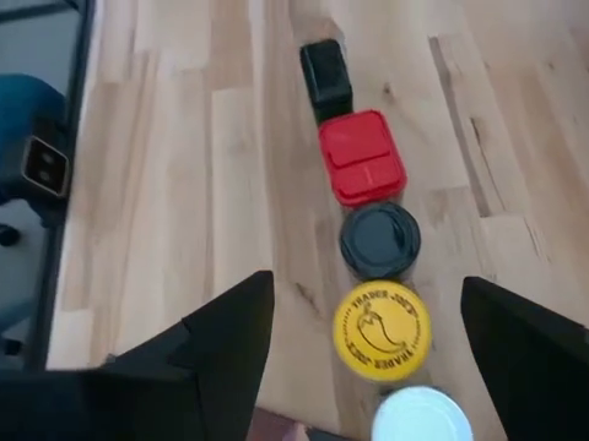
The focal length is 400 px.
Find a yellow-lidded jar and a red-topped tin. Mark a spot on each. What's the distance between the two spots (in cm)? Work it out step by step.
Yellow-lidded jar: pixel (382, 317), depth ≈ 19.6 cm
Red-topped tin: pixel (362, 159), depth ≈ 25.9 cm
Offset across the image ≈ 8.8 cm
Depth offset = 25.9 - 19.6 = 6.3 cm
Distance = sqrt(offset across the image^2 + depth offset^2) = sqrt(8.8^2 + 6.3^2) = 10.8 cm
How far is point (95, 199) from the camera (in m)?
0.37
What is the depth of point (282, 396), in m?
0.29
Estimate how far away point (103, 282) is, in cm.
33.7
